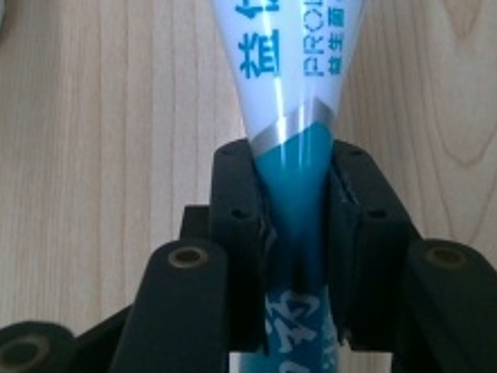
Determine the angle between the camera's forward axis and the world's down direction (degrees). 13 deg.
